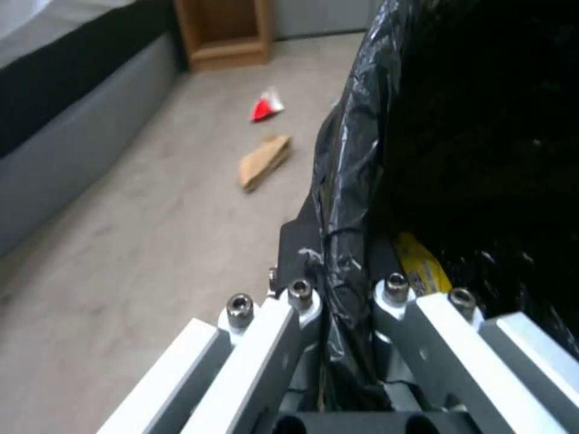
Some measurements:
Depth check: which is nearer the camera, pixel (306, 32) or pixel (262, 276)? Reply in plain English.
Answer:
Pixel (262, 276) sits closer.
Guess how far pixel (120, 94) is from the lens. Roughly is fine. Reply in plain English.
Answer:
Estimated at 102 centimetres.
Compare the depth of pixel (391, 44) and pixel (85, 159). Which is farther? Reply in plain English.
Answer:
The farther one is pixel (85, 159).
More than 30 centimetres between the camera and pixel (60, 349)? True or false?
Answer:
True.
